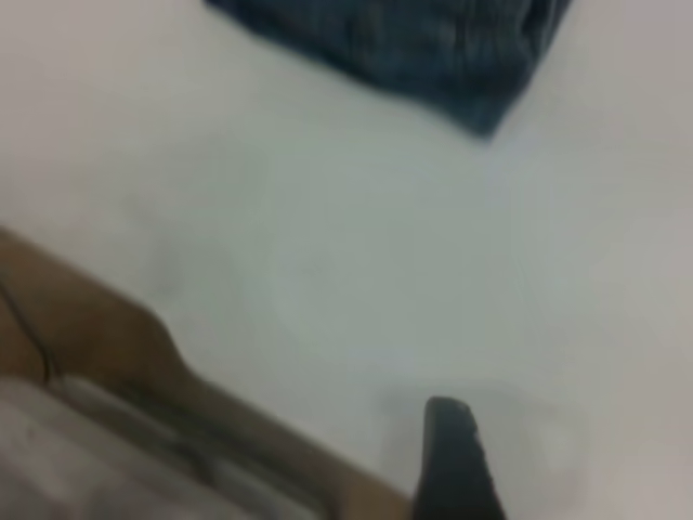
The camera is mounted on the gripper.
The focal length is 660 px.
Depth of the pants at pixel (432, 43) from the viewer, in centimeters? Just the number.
49.2
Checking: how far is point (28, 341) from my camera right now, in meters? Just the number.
0.488
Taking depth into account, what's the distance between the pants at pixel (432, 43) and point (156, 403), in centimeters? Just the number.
33.3
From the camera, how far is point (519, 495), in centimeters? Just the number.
46.1
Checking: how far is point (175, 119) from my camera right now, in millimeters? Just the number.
508
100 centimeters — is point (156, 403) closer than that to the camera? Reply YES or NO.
YES.
